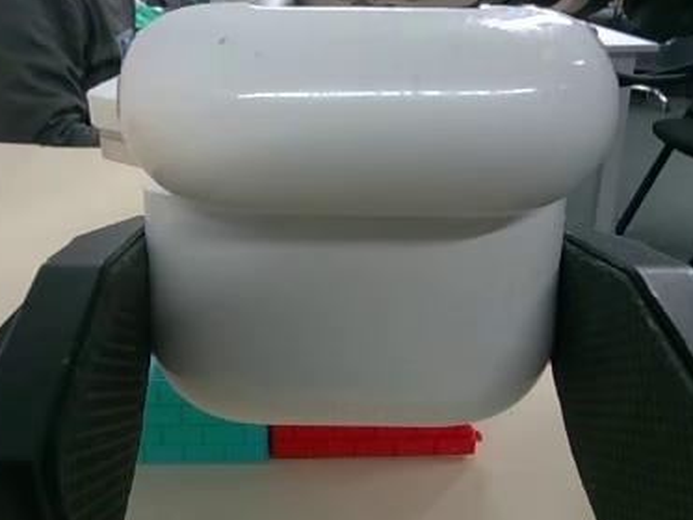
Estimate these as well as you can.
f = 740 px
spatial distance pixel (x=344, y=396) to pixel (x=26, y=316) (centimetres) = 4
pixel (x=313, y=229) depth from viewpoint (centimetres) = 8
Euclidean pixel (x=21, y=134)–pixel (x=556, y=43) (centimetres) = 86
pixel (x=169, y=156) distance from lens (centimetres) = 8
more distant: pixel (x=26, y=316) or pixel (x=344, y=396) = pixel (x=344, y=396)
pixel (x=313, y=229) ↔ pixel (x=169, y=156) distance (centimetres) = 2
